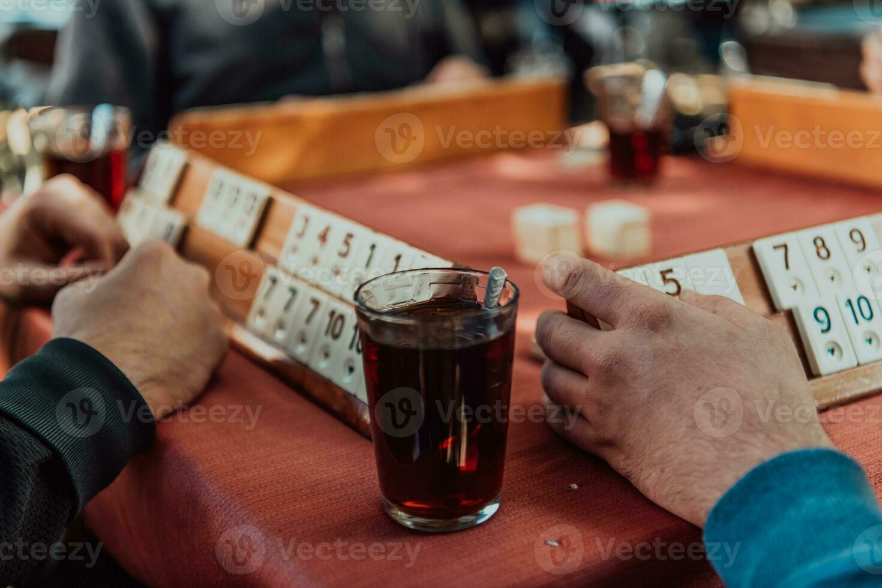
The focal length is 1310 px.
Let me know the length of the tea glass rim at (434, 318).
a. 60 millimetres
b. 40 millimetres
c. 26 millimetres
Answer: a.
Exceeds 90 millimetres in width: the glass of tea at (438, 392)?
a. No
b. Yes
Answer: a.
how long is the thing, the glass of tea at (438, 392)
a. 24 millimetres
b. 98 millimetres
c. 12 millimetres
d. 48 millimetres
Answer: b.
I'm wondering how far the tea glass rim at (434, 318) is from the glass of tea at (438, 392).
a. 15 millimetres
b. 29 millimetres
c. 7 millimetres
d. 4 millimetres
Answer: b.
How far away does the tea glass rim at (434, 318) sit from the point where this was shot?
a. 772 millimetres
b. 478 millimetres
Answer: b.
